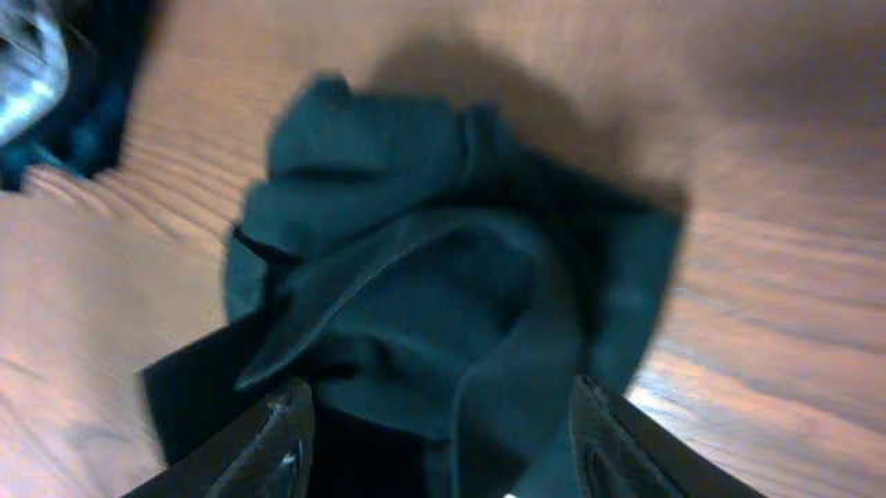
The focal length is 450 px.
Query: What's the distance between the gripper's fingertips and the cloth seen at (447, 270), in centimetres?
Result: 10.3 cm
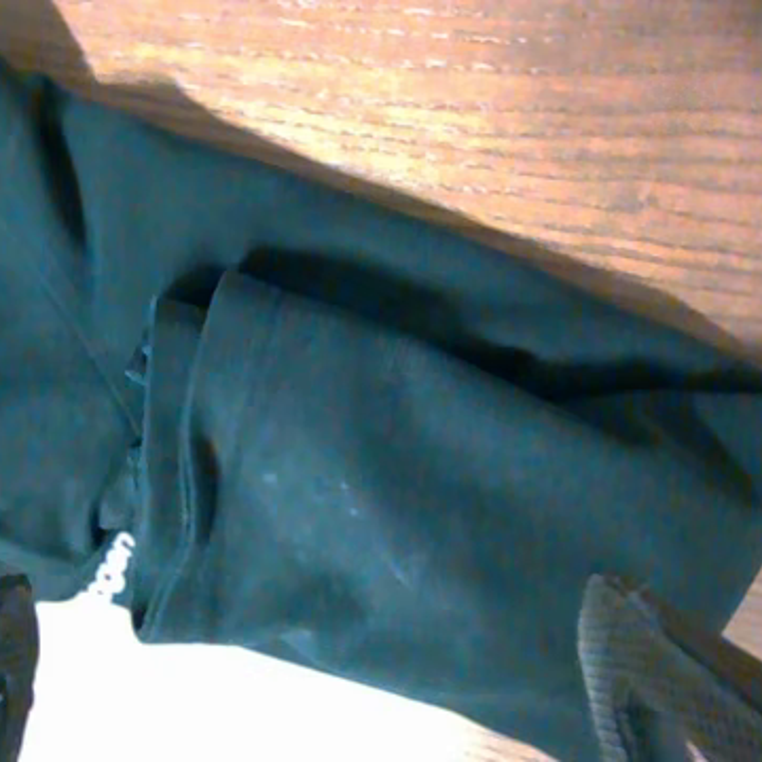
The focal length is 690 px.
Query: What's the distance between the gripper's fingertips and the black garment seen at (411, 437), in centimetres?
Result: 11.4 cm
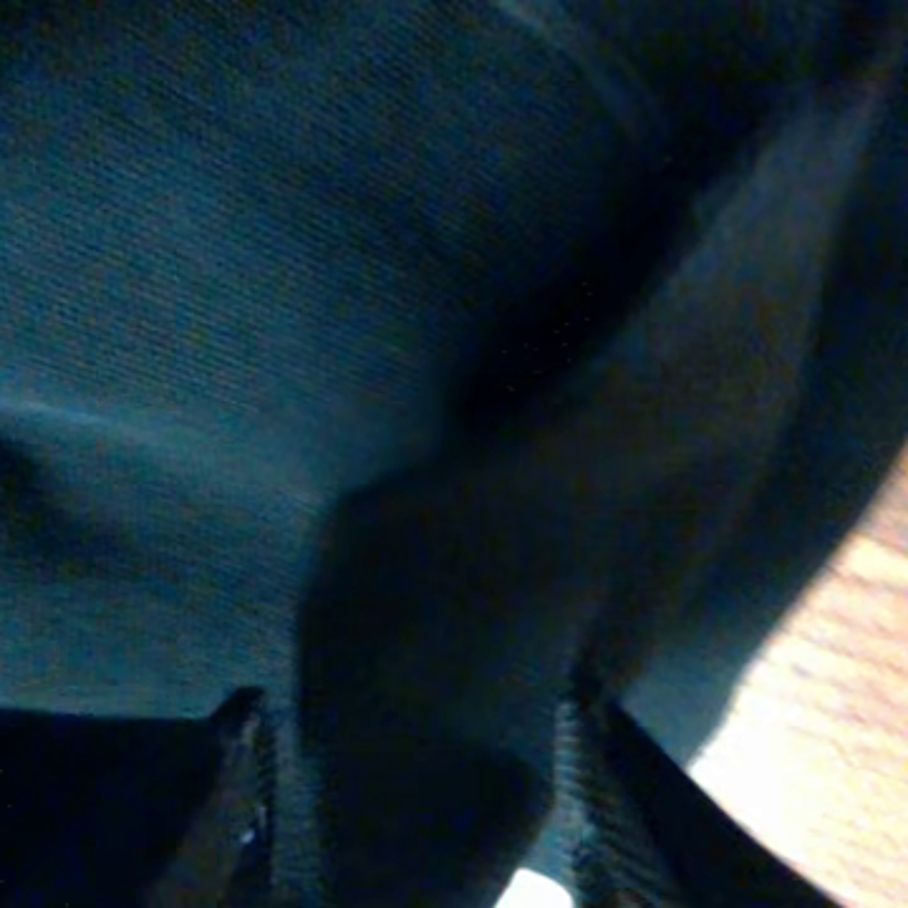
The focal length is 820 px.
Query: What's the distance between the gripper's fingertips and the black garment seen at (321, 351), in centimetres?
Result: 5.8 cm
